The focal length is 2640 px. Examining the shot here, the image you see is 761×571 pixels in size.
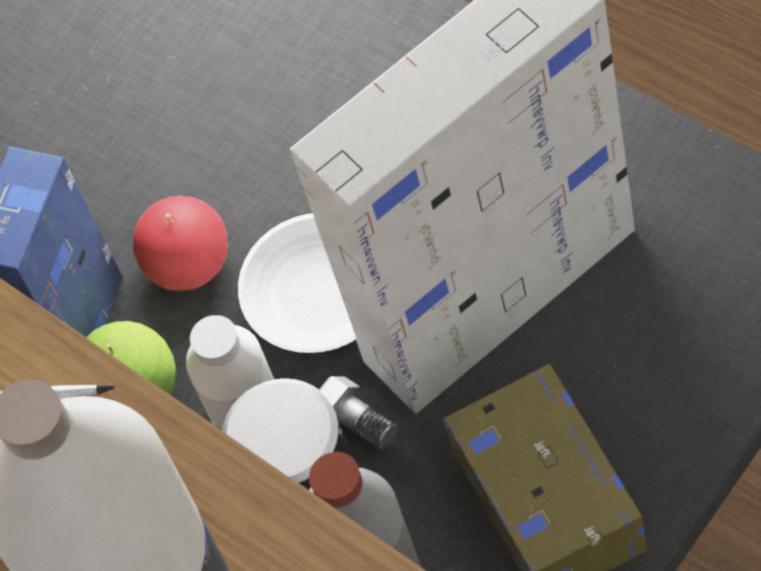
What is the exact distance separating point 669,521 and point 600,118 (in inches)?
10.40

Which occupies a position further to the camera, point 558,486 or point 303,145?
point 558,486

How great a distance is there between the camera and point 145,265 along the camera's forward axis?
5.901 ft

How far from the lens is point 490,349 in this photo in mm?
1773

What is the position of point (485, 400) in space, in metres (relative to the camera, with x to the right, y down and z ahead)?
(0.067, 0.073, 1.695)

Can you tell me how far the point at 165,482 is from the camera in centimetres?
116.9

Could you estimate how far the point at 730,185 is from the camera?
1808 millimetres

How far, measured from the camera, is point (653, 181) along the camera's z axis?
181.8 centimetres

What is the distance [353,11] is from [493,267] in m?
0.308

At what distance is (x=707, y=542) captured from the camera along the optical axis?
2.342m

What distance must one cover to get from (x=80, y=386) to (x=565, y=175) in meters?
0.381

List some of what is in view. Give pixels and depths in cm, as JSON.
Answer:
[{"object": "box", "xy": [545, 479], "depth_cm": 166.3}]

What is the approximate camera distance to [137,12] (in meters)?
1.949

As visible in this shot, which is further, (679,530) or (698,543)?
(698,543)

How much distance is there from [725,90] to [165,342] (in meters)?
0.943

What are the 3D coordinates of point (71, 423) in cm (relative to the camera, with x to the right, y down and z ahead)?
(-13.1, 5.9, 112.3)

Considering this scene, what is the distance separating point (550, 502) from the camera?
5.431ft
